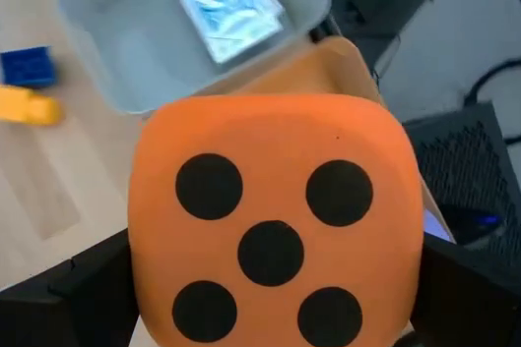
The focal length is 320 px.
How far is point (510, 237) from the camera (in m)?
0.623
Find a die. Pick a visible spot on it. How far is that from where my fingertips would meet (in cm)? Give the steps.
Where the fingertips would meet: pixel (268, 232), depth ≈ 10.9 cm
Die: pixel (277, 195), depth ≈ 7.6 cm
Ahead = object depth - fingertip depth = 7.6 - 10.9 = -3.3 cm
Right of the fingertips ≈ -0.1 cm
Down from the fingertips ≈ -1.5 cm
Distance = sqrt(ahead^2 + right^2 + down^2) = sqrt((-3.3)^2 + (-0.1)^2 + (-1.5)^2) = 3.6 cm
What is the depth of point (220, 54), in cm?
28.8
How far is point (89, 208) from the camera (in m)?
0.327
